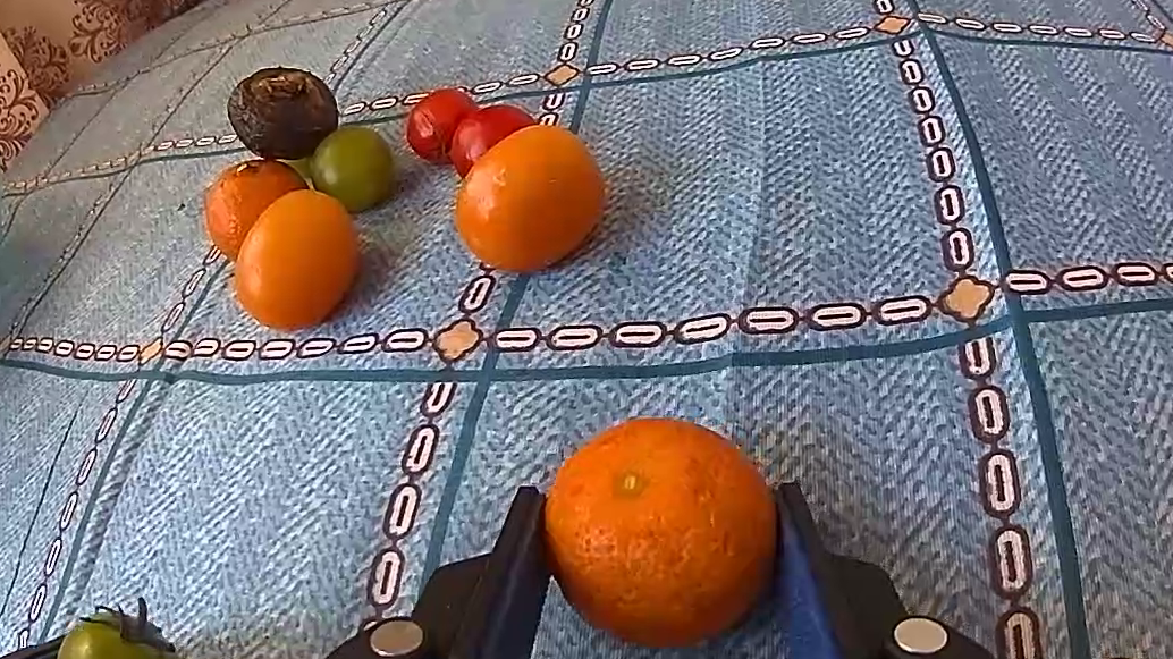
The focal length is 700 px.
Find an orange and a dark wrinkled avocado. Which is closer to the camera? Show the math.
Orange: pixel (661, 522), depth ≈ 10.2 cm
Dark wrinkled avocado: pixel (283, 112), depth ≈ 20.3 cm
Comparison: 10.2 < 20.3
Answer: orange
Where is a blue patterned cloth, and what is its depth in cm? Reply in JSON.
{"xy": [977, 220], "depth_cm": 16.5}
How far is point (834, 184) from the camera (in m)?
0.188
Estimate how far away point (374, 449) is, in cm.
15.8
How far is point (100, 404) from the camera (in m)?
0.186
